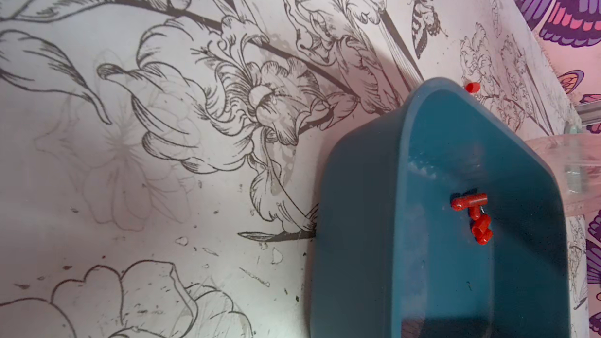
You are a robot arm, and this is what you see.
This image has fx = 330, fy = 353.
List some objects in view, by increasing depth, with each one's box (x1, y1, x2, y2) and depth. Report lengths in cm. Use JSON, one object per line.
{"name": "red plastic piece", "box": [451, 194, 488, 211], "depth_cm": 27.2}
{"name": "red plastic piece", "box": [471, 215, 493, 245], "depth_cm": 28.2}

